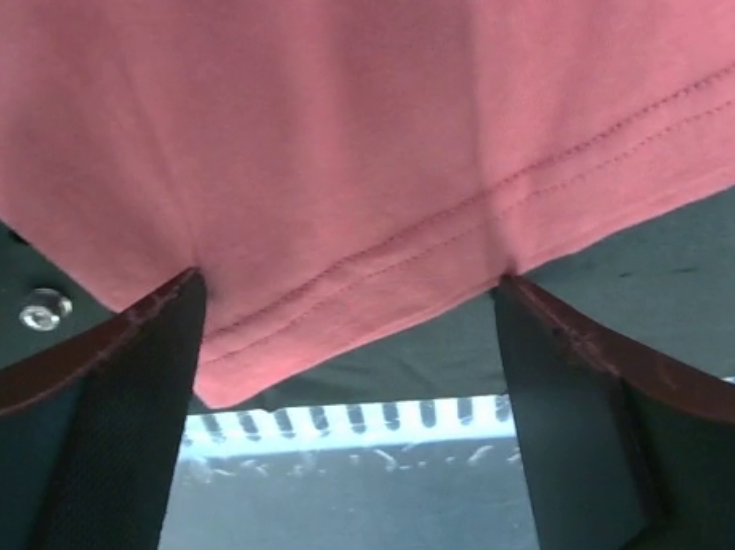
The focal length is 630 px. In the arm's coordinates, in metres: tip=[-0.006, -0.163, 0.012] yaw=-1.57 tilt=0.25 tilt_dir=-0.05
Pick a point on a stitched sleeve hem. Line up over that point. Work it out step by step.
Stitched sleeve hem: at (384, 258)
Where the gripper would land: (354, 285)
Offset right in the picture ≈ 0.007 m
Offset up in the picture ≈ 0.008 m
Picture right, in the arm's axes = (cos(yaw), sin(yaw)) = (cos(-1.57), sin(-1.57)) = (0.001, -1.000)
Picture up, in the arm's axes = (-sin(yaw), cos(yaw)) = (1.000, 0.001)
Move = offset right · picture right + offset up · picture up = 0.007 · (0.001, -1.000) + 0.008 · (1.000, 0.001) = (0.008, -0.007) m
New position = tip + move = (-0.006, -0.163) + (0.008, -0.007) = (0.002, -0.170) m
Length of the move = √(0.008² + (-0.007)²) = 0.011 m
Lined up before moving (within 0.02 m)? 0.011 < 0.02, so yes
